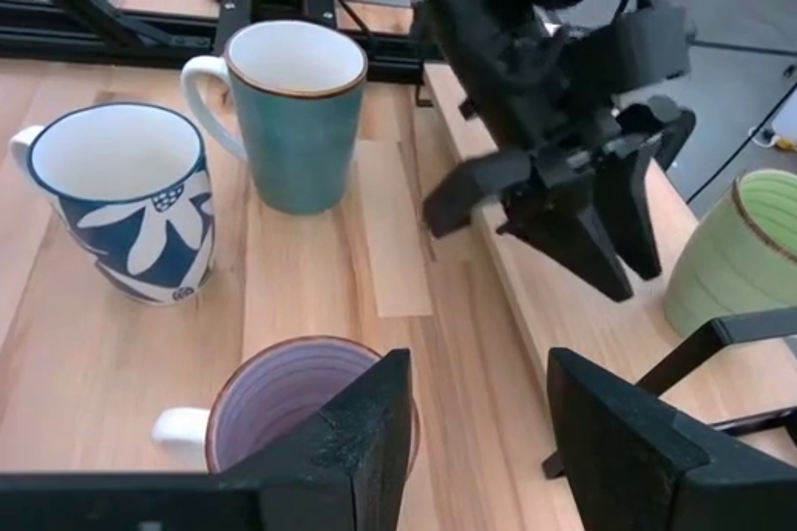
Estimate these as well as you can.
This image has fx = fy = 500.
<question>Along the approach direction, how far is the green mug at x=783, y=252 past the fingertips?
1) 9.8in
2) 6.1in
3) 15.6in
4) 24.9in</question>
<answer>2</answer>
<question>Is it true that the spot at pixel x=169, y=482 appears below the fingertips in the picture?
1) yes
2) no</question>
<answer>1</answer>
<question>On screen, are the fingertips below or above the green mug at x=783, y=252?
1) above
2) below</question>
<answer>2</answer>
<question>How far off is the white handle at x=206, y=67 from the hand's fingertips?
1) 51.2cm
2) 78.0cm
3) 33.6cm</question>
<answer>3</answer>
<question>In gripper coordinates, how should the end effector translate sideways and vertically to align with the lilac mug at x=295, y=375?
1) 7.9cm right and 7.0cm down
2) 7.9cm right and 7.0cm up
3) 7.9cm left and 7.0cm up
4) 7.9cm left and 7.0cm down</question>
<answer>4</answer>
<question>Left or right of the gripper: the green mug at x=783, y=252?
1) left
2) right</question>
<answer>2</answer>
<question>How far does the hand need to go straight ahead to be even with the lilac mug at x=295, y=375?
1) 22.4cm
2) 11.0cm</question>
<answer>2</answer>
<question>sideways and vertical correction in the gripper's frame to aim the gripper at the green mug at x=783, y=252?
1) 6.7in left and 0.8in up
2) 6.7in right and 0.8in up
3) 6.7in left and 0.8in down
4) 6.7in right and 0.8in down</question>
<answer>4</answer>
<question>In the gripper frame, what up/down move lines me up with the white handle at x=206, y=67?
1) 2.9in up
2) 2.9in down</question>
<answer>1</answer>
